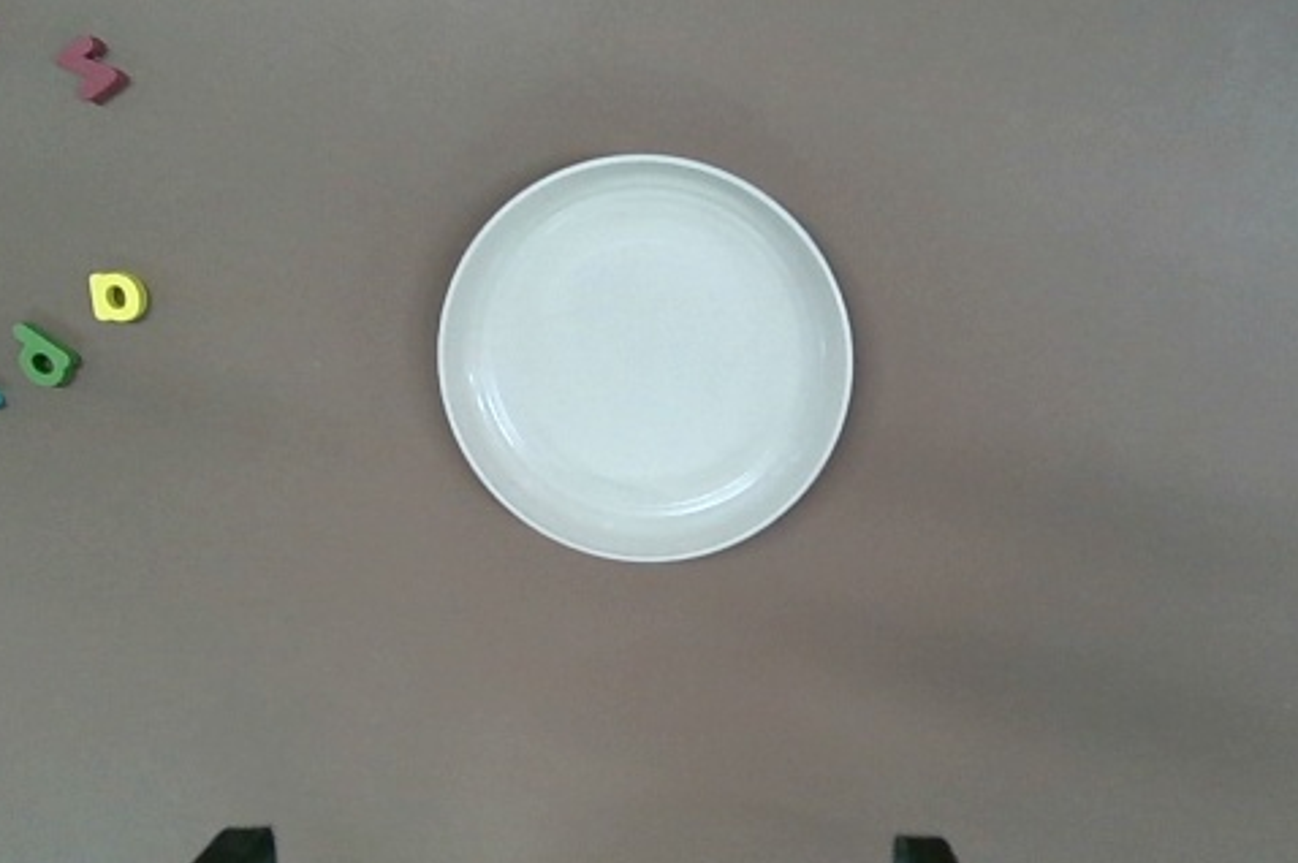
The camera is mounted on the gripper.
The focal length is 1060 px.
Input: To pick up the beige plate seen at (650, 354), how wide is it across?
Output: 19.9 cm
